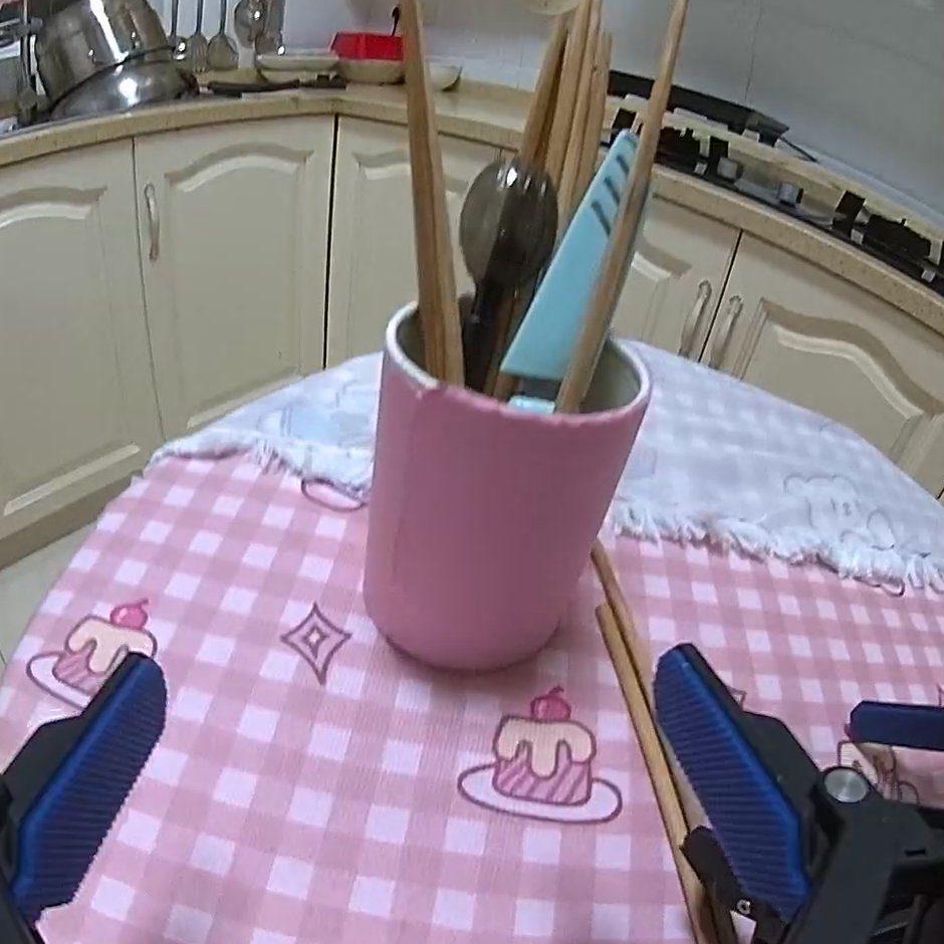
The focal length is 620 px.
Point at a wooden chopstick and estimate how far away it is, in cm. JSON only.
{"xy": [432, 239], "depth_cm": 18.6}
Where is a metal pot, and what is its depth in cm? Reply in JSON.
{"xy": [113, 26], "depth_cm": 85.7}
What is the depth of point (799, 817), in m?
0.061
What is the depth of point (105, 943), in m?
0.123
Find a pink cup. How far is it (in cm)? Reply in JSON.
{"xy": [488, 502], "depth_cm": 16.5}
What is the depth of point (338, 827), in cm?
16.6
